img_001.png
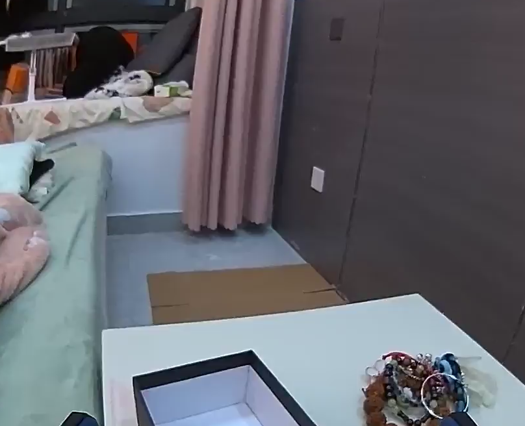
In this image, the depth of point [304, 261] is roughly 1.751 m.
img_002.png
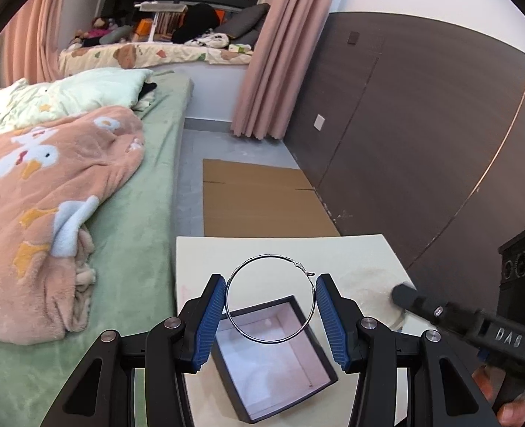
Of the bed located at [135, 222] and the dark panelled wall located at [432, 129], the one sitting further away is the dark panelled wall.
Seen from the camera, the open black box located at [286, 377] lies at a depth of 0.221 m.
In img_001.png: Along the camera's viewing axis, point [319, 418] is 0.322 m out.
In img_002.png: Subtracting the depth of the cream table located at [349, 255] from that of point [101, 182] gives -0.081 m.
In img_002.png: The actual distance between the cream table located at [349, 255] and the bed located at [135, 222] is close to 0.395 m.
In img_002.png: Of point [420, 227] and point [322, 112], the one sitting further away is point [322, 112].
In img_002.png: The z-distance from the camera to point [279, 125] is 1.684 m.
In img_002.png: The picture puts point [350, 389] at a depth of 0.218 m.
